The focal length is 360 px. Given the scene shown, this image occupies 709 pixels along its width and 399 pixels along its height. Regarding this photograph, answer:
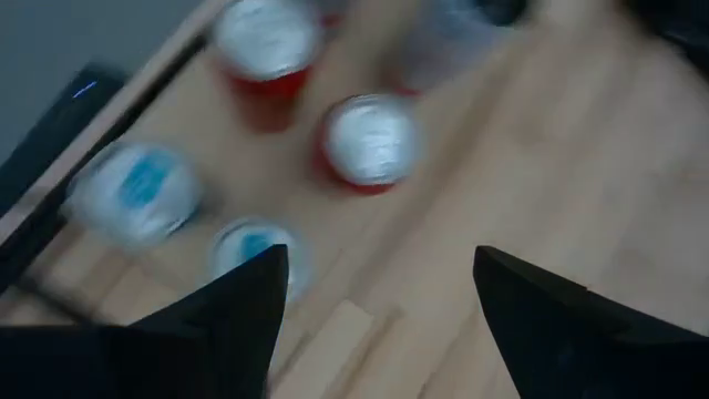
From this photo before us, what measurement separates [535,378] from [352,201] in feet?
1.003

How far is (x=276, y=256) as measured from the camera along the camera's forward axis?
0.299 ft

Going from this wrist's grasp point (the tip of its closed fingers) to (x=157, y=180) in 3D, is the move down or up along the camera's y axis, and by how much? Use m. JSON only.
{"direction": "up", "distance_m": 0.030}

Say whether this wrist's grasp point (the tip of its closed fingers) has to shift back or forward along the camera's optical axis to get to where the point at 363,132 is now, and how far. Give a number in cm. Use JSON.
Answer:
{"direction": "forward", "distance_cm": 9.9}

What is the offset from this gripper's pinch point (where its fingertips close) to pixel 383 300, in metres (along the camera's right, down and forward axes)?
(0.019, 0.086, 0.275)

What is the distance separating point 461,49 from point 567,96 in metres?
0.303

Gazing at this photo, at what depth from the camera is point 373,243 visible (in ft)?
1.260

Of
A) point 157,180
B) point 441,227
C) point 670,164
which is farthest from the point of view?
point 670,164

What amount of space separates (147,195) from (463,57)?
8.20 inches

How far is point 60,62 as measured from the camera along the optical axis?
1094mm

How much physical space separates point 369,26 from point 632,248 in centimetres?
44.0

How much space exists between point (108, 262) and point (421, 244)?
306 mm

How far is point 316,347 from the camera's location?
0.366 metres

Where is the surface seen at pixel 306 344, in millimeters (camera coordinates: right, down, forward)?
(-52, 143, 364)

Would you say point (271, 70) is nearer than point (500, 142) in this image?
Yes

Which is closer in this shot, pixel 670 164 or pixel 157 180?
pixel 157 180

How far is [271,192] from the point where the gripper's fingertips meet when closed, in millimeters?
224

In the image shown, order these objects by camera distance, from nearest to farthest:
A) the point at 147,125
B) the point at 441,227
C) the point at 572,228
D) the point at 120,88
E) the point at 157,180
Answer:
the point at 157,180 → the point at 147,125 → the point at 120,88 → the point at 441,227 → the point at 572,228

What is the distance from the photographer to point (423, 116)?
15.83 inches

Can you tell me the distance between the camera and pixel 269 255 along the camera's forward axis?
9.2 centimetres

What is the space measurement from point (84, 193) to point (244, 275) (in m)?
0.136

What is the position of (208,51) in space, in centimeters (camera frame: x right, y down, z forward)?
(-12.7, -13.0, 30.4)

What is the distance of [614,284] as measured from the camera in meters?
0.461

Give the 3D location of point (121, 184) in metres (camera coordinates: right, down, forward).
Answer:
(-0.112, -0.009, 0.168)

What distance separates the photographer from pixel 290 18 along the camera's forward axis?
201mm

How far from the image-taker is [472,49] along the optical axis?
22.9 cm

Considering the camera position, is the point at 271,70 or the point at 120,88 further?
the point at 120,88
